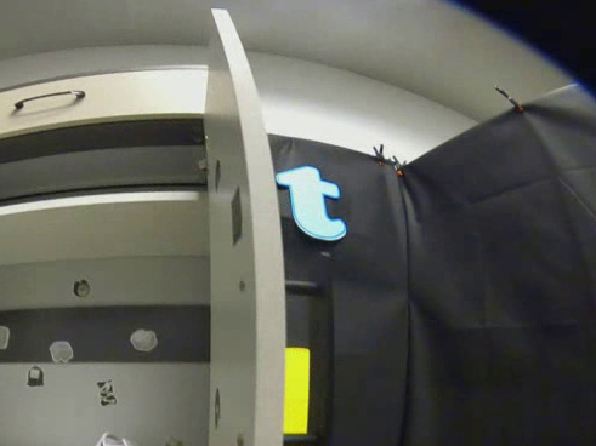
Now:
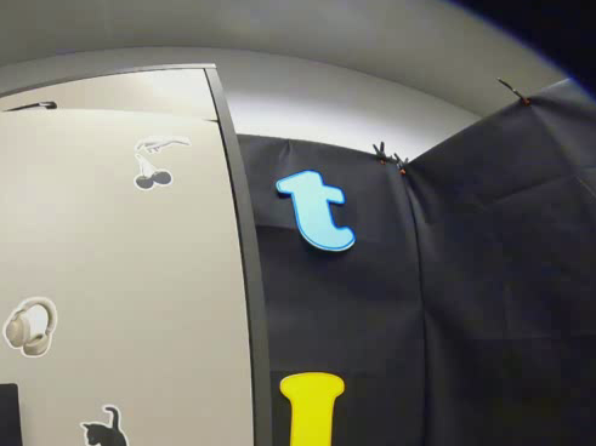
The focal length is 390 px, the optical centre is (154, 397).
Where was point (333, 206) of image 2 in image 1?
[328, 200]
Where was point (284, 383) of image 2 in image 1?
hidden
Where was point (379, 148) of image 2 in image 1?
[378, 150]
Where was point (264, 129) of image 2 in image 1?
[270, 126]
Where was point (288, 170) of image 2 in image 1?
[288, 164]
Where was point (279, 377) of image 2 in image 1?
hidden
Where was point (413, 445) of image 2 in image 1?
[394, 426]
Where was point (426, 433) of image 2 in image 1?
[407, 416]
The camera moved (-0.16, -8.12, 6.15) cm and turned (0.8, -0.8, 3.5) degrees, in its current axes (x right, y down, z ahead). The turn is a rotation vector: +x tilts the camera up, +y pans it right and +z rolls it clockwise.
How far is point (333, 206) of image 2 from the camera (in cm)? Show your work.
Match in image 1: (328, 200)
Lens distortion: too large to triangulate
Estimated depth ~ 87.4 cm
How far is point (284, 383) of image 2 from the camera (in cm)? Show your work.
Match in image 1: hidden, so can't triangulate
Estimated depth ~ 87.2 cm
